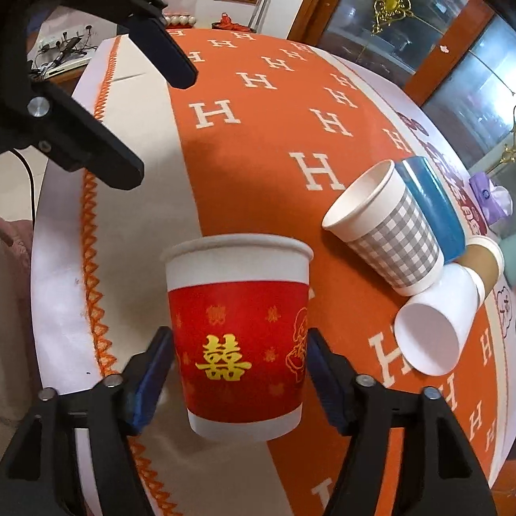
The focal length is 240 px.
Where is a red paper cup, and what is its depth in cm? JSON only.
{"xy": [237, 291], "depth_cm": 7.9}
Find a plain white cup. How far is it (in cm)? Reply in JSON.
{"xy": [431, 328], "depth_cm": 13.0}
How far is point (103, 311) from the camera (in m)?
0.126
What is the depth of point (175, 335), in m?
0.092
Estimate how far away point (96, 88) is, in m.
0.193
